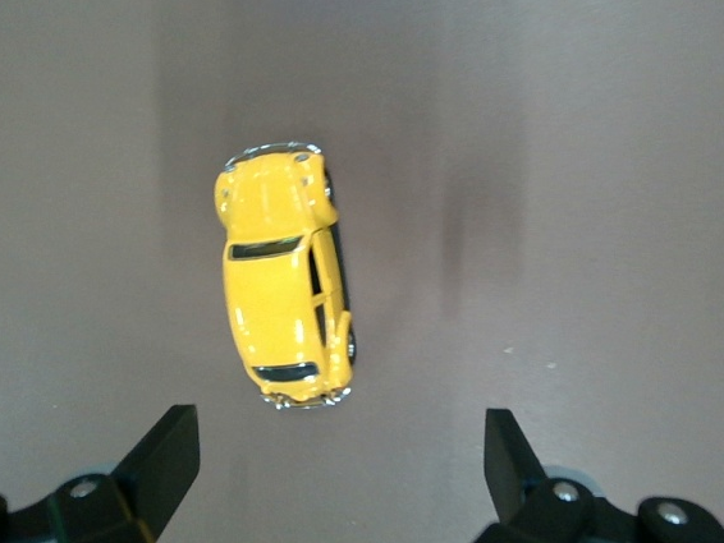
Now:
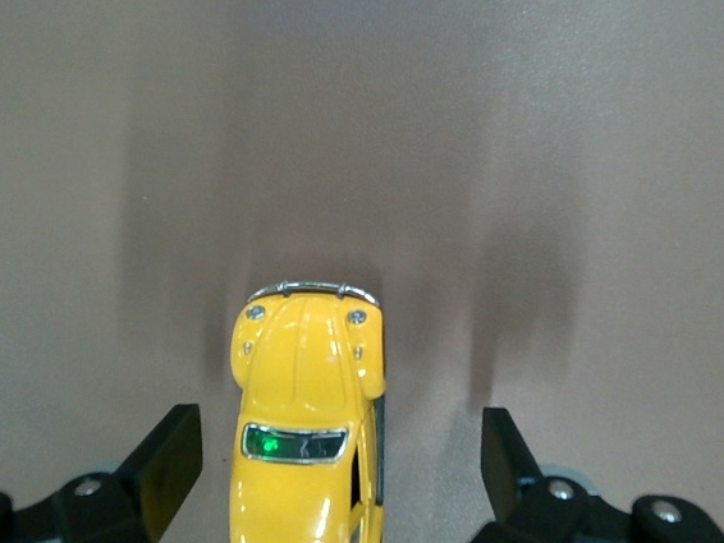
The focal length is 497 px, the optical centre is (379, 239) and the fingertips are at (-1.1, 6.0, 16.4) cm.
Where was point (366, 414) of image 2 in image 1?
[319, 230]
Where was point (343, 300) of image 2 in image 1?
[293, 152]
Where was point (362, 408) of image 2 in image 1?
[314, 221]
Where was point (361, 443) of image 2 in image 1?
[316, 247]
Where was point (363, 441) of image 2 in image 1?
[319, 247]
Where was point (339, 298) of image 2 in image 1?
[291, 152]
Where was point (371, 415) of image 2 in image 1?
[327, 237]
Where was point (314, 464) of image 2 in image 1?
[278, 256]
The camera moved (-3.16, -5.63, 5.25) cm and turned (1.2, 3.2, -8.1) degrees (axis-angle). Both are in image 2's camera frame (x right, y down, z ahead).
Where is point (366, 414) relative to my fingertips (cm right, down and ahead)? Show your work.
Same point in image 1: (319, 230)
Lens distortion: small
With the camera's turn undone = (319, 230) rotated by (-1.2, -3.2, 8.1) degrees = (292, 230)
Parallax in y = 230 - 414 = -184 px
Pixels from centre = 230 - 239 = -9 px
Depth = (focal length * move down - pixels from centre * move ahead) / parallax = (497 * (-5.63) - (-9) * 5.25) / (-184) = (-2798.11 - (-47.25)) / (-184) = -2750.86 / (-184) = 15.0 cm
Right of the camera = (x - centre x) * depth / focal length = (366 - 379) * 15.0 / 497 = -0.4 cm
Down from the camera = (y - centre y) * depth / focal length = (414 - 239) * 15.0 / 497 = 5.3 cm
From the fingertips = (right, down, depth) - fingertips = (-0.4, 5.3, 15.0) - (-1.1, 6.0, 16.4) = (0.7, -0.7, -1.4) cm
Would the fingertips close on that exact spot? yes
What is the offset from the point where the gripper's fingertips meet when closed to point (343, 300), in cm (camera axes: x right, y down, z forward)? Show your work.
Same point in image 1: (293, 152)
Lens distortion: small
With the camera's turn undone = (293, 152) rotated by (-1.2, -3.2, 8.1) degrees = (277, 149)
Parallax in y = 149 - 300 = -151 px
Pixels from centre = 149 - 239 = -90 px
Depth = (focal length * move down - pixels from centre * move ahead) / parallax = (497 * (-5.63) - (-90) * 5.25) / (-151) = (-2798.11 - (-472.5)) / (-151) = -2325.61 / (-151) = 15.4 cm
Right of the camera = (x - centre x) * depth / focal length = (343 - 379) * 15.4 / 497 = -1.1 cm
Down from the camera = (y - centre y) * depth / focal length = (300 - 239) * 15.4 / 497 = 1.9 cm
From the fingertips = (right, down, depth) - fingertips = (-1.1, 1.9, 15.4) - (-1.1, 6.0, 16.4) = (0.0, -4.1, -1.0) cm
Would the fingertips close on that exact spot? no
